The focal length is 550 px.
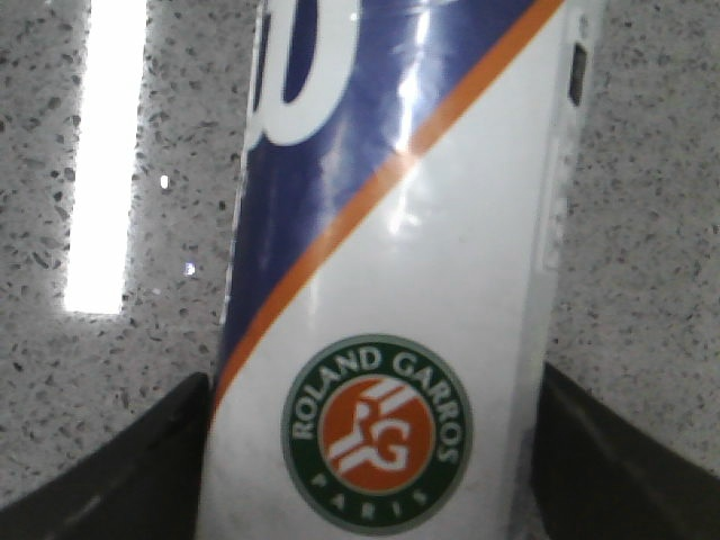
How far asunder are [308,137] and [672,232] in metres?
0.150

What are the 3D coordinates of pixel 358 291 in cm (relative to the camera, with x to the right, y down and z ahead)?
(0.0, 0.5, 7.7)

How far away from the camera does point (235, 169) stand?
15.1 centimetres

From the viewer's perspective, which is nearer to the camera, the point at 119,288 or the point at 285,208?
the point at 285,208

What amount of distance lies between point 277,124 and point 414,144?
0.020m

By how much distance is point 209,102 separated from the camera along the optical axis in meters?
0.149

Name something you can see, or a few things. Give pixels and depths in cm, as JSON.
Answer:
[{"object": "can", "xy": [383, 225], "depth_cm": 7.7}]

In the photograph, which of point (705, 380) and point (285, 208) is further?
point (705, 380)

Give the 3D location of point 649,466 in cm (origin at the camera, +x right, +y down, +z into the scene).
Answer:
(3.8, 2.7, 7.3)

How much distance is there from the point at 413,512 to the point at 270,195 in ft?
0.151

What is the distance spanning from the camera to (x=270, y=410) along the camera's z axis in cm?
8.0

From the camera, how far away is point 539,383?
8.8 cm

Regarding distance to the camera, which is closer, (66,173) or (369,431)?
(369,431)

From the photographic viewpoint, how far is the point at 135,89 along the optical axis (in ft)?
0.476

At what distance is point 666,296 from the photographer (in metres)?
0.181

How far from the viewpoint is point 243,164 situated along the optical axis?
8.8cm

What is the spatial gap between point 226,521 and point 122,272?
8.4 centimetres

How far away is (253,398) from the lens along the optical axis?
81 mm
